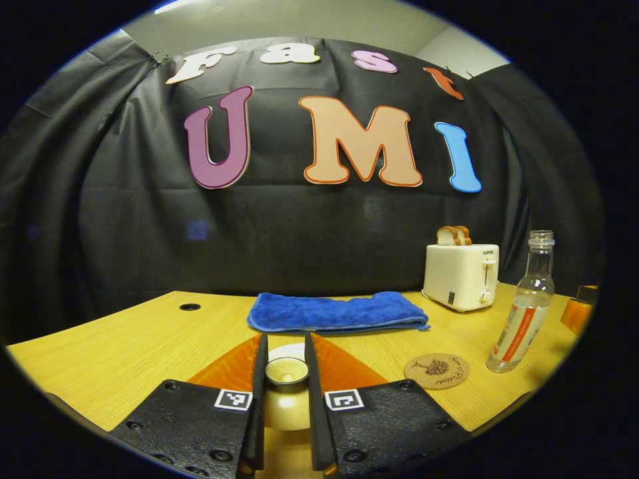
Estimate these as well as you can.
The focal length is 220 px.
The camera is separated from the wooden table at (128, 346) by 179mm.
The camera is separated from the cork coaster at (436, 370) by 185mm.
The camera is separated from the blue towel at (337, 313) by 350mm.
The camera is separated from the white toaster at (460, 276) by 373mm.
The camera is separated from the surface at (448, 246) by 437mm.
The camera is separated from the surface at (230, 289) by 542mm.
